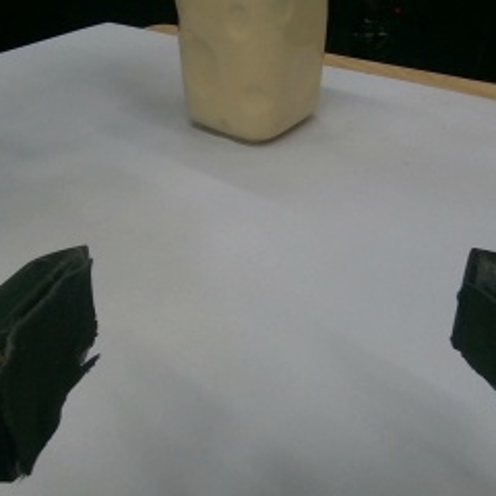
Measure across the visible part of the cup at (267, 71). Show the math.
Actual size ≈ 9.8 cm
Opposite edges: (182, 71), (321, 71)
Size in pixels = 321 − 182 = 139 px
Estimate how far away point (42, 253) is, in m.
0.239
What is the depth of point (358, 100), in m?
0.376
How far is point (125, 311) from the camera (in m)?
0.204
